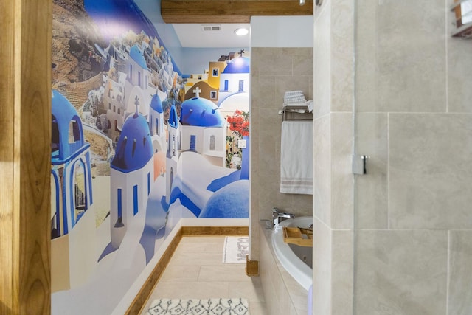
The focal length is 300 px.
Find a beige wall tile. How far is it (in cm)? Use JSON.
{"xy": [341, 170], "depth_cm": 88.3}
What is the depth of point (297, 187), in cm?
238.9
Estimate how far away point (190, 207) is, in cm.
344.0
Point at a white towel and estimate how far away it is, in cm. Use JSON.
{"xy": [296, 157], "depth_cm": 238.9}
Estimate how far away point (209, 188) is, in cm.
344.4
